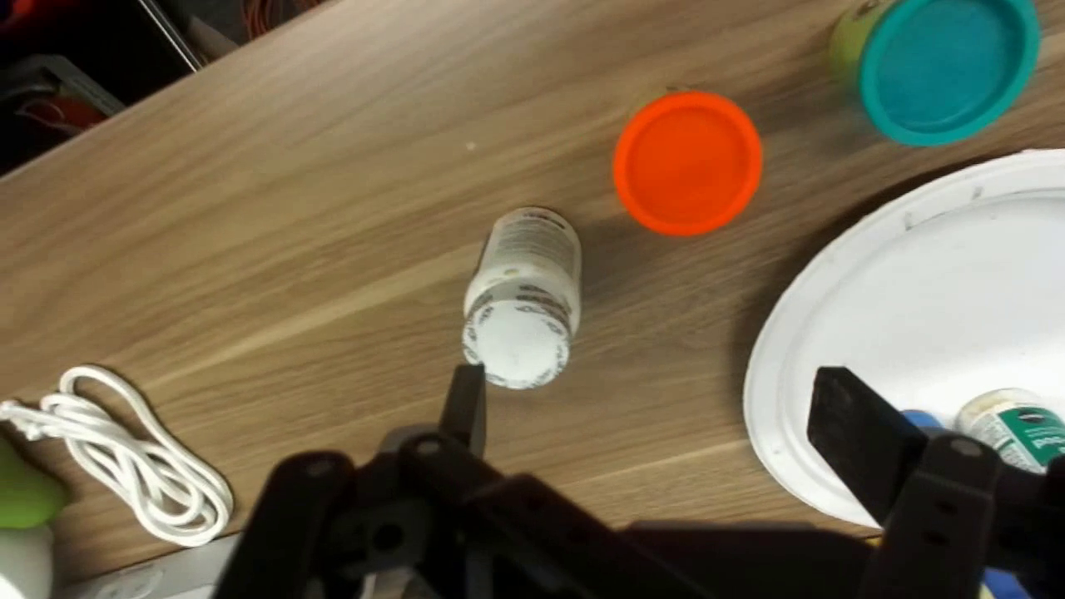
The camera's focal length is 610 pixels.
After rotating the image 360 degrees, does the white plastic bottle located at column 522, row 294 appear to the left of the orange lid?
Yes.
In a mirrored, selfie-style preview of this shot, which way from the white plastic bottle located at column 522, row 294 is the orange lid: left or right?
Left.
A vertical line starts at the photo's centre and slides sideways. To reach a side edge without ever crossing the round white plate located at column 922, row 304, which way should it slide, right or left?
Left.
